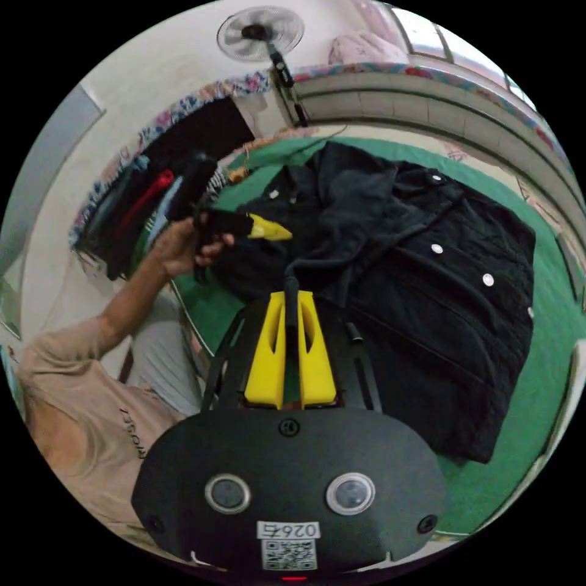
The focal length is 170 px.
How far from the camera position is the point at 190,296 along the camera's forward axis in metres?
0.387

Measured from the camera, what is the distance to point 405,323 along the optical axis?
0.197 m

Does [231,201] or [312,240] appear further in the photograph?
[231,201]

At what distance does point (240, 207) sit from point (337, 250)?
0.307 metres

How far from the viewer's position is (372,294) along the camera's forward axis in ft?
0.753

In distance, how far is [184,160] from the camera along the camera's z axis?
1.579 feet

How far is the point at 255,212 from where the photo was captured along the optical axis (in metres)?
0.385

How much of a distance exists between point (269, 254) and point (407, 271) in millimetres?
237

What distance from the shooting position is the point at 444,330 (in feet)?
0.556

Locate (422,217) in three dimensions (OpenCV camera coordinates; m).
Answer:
(0.232, -0.145, 0.240)

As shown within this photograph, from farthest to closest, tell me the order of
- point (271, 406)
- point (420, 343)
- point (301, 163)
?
point (301, 163)
point (420, 343)
point (271, 406)

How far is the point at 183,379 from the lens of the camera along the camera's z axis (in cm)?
36.7

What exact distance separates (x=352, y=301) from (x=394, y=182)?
0.302 m

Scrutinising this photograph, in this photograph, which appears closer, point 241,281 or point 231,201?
point 241,281

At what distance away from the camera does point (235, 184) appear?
587 mm

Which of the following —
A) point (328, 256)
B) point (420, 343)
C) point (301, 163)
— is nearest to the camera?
point (420, 343)

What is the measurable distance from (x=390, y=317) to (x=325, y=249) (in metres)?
0.144

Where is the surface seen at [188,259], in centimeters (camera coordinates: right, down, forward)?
(-18.6, -6.6, 26.4)

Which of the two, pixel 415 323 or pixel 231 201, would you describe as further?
pixel 231 201

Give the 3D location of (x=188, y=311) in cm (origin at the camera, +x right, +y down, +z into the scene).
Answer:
(-25.9, 3.4, 37.2)

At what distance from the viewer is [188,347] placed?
0.384m

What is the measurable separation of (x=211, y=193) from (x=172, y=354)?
608 mm

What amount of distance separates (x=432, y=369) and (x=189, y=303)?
0.491 metres
